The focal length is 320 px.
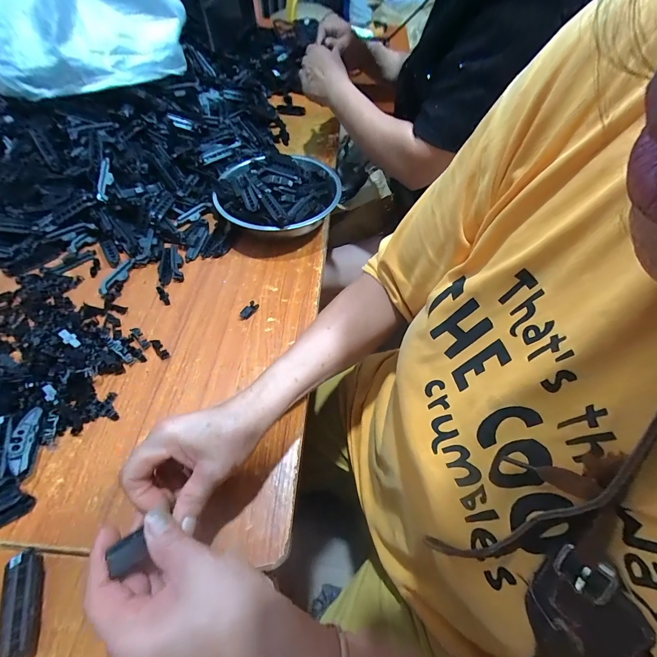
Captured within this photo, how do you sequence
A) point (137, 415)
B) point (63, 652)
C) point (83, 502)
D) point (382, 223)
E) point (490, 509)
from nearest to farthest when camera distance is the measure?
point (490, 509) → point (63, 652) → point (83, 502) → point (137, 415) → point (382, 223)

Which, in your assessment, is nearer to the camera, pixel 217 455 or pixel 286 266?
pixel 217 455

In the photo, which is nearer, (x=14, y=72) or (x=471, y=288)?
(x=471, y=288)

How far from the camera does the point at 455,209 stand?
9.71 inches

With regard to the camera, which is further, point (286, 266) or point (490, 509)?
point (286, 266)

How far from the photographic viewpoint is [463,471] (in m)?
0.227

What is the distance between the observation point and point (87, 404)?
361mm

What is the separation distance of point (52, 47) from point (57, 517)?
619mm

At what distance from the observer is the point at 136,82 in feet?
1.791

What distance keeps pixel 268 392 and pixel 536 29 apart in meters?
0.587

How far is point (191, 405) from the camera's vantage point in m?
0.373

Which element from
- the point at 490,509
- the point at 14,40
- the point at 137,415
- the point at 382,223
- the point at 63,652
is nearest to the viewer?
the point at 490,509

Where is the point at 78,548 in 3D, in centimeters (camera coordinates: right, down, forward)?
(-23.3, 20.4, 29.4)

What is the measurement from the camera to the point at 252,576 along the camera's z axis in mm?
210

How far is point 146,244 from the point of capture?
0.507 meters

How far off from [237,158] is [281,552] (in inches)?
24.84

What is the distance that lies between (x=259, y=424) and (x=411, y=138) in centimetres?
48.2

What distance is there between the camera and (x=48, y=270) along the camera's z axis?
48.0 centimetres

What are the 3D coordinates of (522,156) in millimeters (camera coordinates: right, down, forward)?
(117, -103, 190)

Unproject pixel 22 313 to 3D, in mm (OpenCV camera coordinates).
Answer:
(-427, -21, 441)

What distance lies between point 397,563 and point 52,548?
13.37 inches

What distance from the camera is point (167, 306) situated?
1.485ft

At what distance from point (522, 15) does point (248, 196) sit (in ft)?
1.429
